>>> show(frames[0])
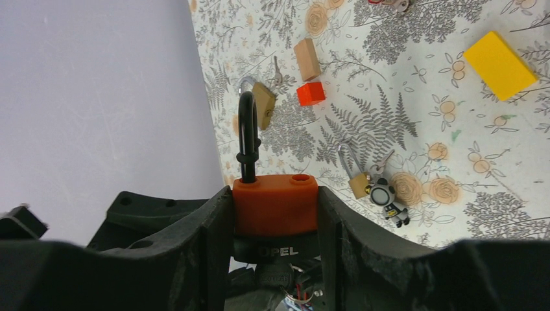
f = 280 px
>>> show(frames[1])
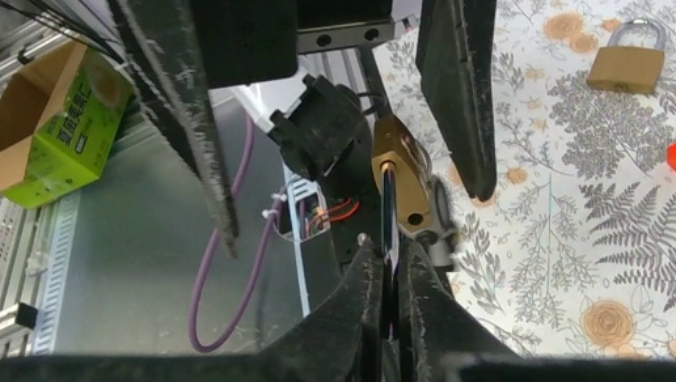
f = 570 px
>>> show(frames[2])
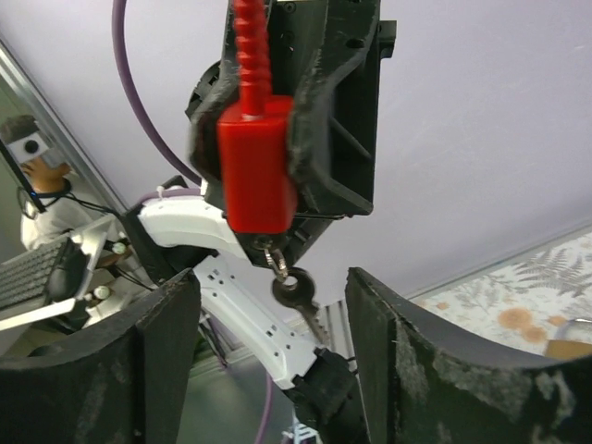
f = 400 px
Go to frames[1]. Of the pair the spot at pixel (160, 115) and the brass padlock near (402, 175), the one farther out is the spot at pixel (160, 115).
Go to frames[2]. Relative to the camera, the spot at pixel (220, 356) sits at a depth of 0.851 m.
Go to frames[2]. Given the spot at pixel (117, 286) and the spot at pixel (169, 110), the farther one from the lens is the spot at pixel (117, 286).
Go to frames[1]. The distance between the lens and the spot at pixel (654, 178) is 0.491 m.
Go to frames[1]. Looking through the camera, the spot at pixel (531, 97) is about 0.605 m away.
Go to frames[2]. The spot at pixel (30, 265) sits 0.779 m from the camera.
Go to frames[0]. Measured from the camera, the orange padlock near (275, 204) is 0.136 m away.
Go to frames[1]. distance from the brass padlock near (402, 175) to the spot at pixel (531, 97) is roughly 0.482 m
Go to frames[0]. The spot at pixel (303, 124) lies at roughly 0.421 m from the camera.
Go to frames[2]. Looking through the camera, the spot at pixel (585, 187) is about 0.762 m away.
